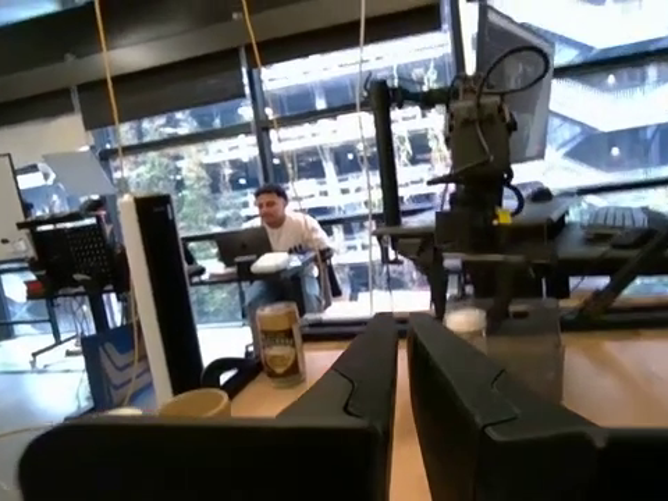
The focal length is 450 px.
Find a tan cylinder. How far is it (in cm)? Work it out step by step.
Pixel: (276, 315)
Opposite edges: (275, 303), (286, 386)
Size in pixels = sqrt((286 - 275)^2 + (386 - 303)^2) = 84 px
True size: about 11.9 cm
Distance from the camera = focal length * true size / size in pixels = 450 * 11.9 / 84 = 63.8 cm
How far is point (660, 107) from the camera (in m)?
3.062
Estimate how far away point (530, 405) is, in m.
0.062
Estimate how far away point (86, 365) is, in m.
2.688
